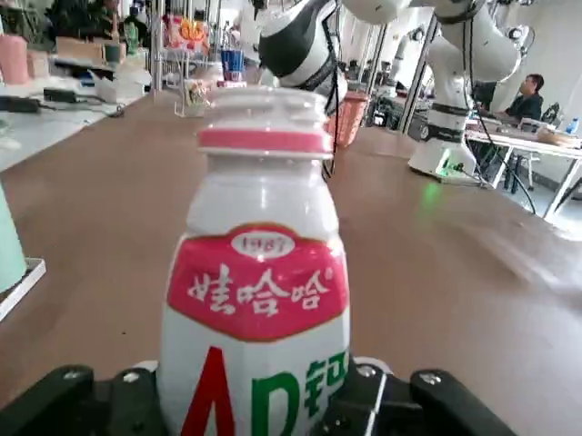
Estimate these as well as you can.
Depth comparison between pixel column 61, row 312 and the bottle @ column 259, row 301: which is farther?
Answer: pixel column 61, row 312
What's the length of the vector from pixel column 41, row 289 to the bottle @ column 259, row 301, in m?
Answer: 0.381 m
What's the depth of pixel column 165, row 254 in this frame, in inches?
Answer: 18.1 in
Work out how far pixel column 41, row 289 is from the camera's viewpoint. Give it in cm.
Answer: 36.4 cm
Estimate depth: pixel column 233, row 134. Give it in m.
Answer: 0.086 m
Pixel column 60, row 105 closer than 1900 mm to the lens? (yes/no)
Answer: yes
